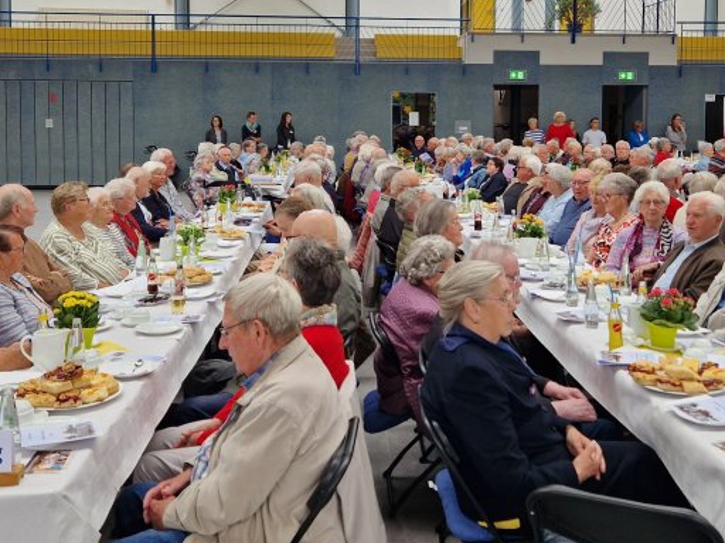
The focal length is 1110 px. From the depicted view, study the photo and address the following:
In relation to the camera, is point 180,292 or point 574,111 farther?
point 574,111

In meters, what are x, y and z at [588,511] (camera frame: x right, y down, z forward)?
(0.55, 0.58, 2.71)

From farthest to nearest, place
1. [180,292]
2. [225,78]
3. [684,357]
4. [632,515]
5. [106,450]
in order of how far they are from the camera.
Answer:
[225,78], [180,292], [684,357], [106,450], [632,515]

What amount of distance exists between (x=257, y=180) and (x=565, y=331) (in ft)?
31.9

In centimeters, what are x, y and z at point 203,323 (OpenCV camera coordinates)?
(-76, 25, 533)

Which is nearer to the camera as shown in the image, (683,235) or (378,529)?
(378,529)

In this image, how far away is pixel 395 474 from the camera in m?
5.19

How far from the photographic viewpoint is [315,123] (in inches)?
892

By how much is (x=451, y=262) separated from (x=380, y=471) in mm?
1113

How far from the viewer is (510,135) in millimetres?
24313

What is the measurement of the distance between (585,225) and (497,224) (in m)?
1.62

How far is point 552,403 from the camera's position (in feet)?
13.8

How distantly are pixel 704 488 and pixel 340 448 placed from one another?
41.5 inches

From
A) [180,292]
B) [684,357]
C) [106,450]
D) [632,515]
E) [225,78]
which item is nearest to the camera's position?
[632,515]

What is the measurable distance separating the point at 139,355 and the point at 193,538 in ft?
4.83

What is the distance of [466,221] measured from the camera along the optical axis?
9839 millimetres

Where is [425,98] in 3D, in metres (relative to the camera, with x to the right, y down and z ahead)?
(1.30, -3.56, 22.86)

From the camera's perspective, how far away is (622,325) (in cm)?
443

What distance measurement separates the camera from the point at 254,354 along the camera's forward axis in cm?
304

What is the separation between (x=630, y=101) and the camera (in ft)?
76.4

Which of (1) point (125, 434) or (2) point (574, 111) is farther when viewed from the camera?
(2) point (574, 111)

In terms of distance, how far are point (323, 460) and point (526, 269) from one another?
13.3 ft

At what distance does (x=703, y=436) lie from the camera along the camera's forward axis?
3.23m
